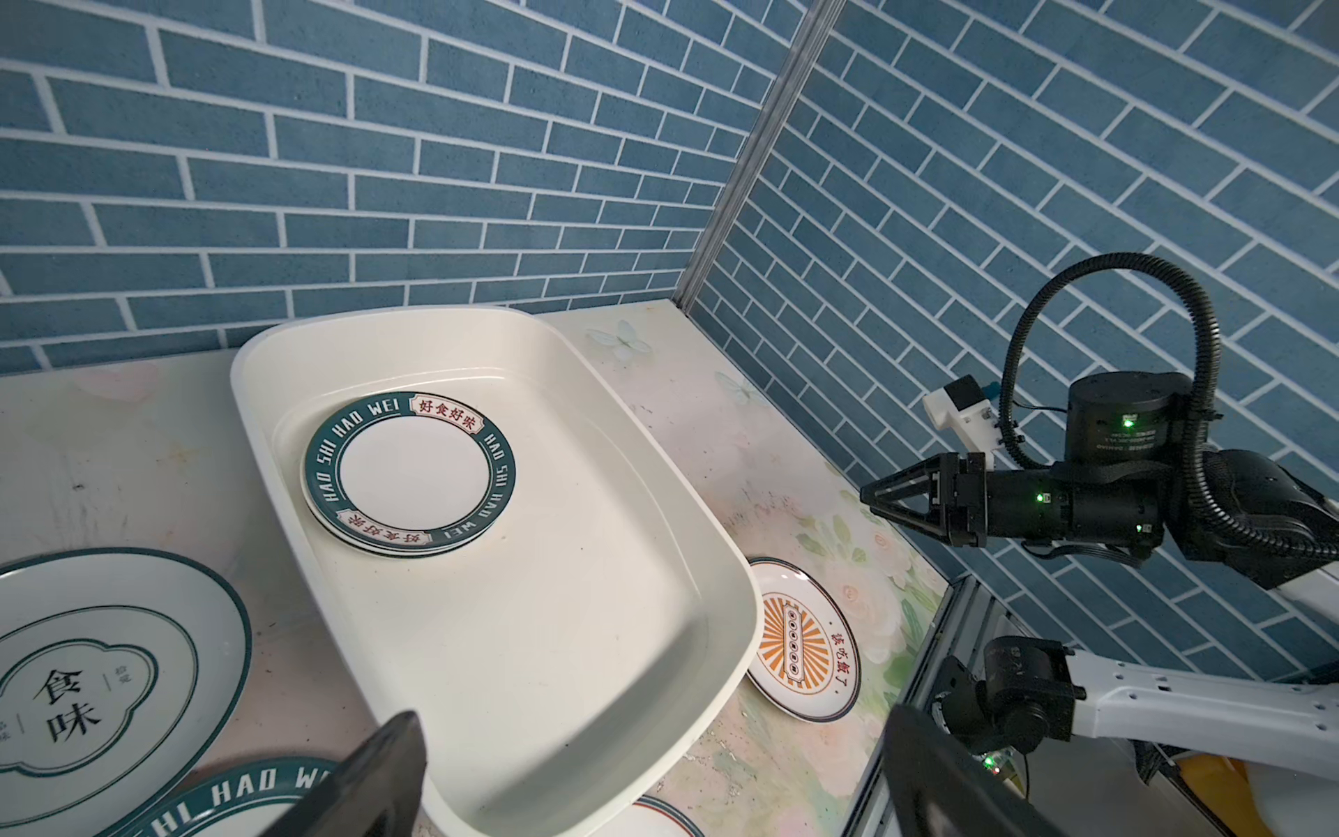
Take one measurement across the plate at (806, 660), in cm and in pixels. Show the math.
Actual size ≈ 16.2 cm
Edges: (803, 719), (806, 573)
Size in the image = √((806 − 803)² + (719 − 573)²) = 146 px
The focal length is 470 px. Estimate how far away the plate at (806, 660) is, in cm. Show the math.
Depth = focal length × actual size / size in the image = 470 × 16.2 / 146 = 52.2 cm
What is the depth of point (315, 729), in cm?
32.7
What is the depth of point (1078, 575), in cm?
69.5
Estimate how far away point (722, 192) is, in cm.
88.1
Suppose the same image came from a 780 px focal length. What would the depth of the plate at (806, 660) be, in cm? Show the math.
Depth = focal length × actual size / size in the image = 780 × 16.2 / 146 = 86.5 cm
